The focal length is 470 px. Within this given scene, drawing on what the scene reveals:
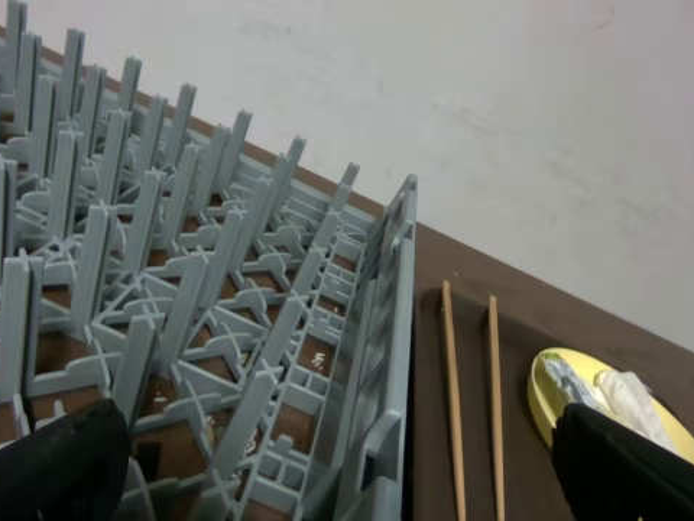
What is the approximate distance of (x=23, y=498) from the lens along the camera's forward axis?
67mm

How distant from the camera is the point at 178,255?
0.34 metres

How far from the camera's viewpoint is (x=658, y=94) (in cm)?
52.6

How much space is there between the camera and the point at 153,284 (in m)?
0.31

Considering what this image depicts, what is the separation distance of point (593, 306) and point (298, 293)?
48.8 cm

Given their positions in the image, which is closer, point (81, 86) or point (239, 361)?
point (239, 361)

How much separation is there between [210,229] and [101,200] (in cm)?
8.1

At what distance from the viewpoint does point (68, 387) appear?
0.782ft

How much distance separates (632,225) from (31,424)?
0.65 metres

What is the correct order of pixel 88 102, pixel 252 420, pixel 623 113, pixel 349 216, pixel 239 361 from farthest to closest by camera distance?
pixel 623 113
pixel 349 216
pixel 88 102
pixel 239 361
pixel 252 420

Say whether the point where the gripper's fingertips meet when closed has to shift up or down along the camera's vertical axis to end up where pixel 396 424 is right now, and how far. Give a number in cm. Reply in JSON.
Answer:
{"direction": "down", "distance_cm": 3.2}

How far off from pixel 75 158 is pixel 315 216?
24.8cm

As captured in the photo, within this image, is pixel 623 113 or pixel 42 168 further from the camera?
pixel 623 113

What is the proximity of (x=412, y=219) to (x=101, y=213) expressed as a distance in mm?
215

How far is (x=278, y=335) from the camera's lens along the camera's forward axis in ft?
1.00

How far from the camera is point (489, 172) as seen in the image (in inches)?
23.12

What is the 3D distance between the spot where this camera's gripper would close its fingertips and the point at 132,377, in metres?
0.15

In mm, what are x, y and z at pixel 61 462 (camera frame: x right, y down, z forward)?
(-47, 33, 75)

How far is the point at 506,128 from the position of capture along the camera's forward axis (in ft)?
1.84

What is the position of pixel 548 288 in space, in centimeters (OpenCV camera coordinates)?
(27.3, 3.8, 63.9)

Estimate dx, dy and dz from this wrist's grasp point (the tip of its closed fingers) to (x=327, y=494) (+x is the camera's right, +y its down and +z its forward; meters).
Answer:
(-0.007, 0.076, 0.125)

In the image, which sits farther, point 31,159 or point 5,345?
point 31,159

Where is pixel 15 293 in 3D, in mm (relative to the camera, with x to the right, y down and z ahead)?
(-133, 13, 184)

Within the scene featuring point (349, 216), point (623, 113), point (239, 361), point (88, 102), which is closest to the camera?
point (239, 361)

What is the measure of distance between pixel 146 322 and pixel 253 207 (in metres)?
0.16

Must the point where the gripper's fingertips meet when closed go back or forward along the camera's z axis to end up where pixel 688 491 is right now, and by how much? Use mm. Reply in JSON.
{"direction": "back", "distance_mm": 33}

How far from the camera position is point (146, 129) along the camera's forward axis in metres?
0.37
